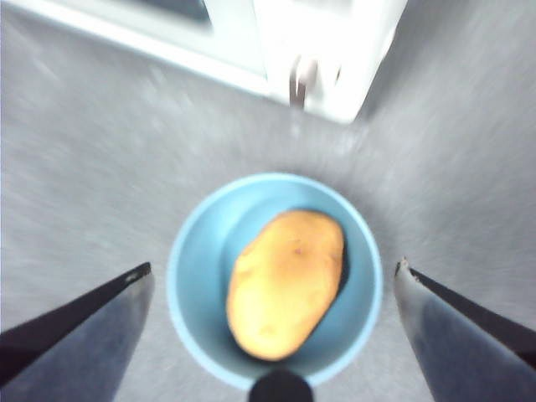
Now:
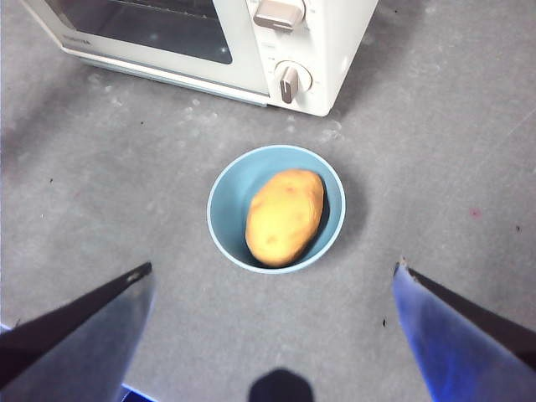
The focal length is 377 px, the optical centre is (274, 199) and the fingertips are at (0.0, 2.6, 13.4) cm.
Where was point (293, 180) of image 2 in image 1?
[302, 236]
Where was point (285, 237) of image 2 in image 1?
[288, 328]
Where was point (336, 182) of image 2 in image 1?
[364, 238]
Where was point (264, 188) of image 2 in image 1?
[257, 243]
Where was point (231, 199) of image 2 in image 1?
[206, 247]
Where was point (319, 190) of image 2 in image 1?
[339, 248]
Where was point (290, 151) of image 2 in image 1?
[297, 183]
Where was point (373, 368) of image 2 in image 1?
out of view
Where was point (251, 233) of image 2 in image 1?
[236, 314]
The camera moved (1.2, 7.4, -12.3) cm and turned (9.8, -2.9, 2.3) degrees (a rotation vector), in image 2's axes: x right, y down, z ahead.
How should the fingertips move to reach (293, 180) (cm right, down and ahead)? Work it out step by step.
In image 1: (302, 236)
Lens distortion: small
Corrected for the turn = (302, 236) rotated by (-9.8, 2.9, -2.3) degrees = (325, 302)
Disparity in y = 302 - 180 = 122 px
Pixels from centre = 302 - 199 = 103 px
Depth = (focal length × move down - pixels from centre × move ahead) / disparity = (377 × 7.4 - 103 × (-12.3)) / 122 = (2789.8 - (-1266.9)) / 122 = 4056.7 / 122 = 33.3 cm
Right of the camera = (x - centre x) × depth / focal length = (293 - 274) × 33.3 / 377 = 1.7 cm
Down from the camera = (y - centre y) × depth / focal length = (180 - 199) × 33.3 / 377 = -1.7 cm
From the fingertips = (right, down, depth) - fingertips = (1.7, -1.7, 33.3) - (0.0, 2.6, 13.4) = (1.7, -4.3, 19.9) cm
Between the fingers? no
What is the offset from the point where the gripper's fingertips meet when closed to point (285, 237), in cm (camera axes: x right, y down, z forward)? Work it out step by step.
In image 1: (288, 328)
Lens distortion: small
Corrected for the turn = (288, 328) rotated by (-9.8, 2.9, -2.3) degrees = (316, 405)
Disparity in y = 405 - 237 = 168 px
Pixels from centre = 405 - 199 = 206 px
Depth = (focal length × move down - pixels from centre × move ahead) / disparity = (377 × 7.4 - 206 × (-12.3)) / 168 = (2789.8 - (-2533.8)) / 168 = 5323.6 / 168 = 31.7 cm
Right of the camera = (x - centre x) × depth / focal length = (285 - 274) × 31.7 / 377 = 0.9 cm
Down from the camera = (y - centre y) × depth / focal length = (237 - 199) × 31.7 / 377 = 3.2 cm
From the fingertips = (right, down, depth) - fingertips = (0.9, 3.2, 31.7) - (0.0, 2.6, 13.4) = (0.9, 0.6, 18.3) cm
Between the fingers? no
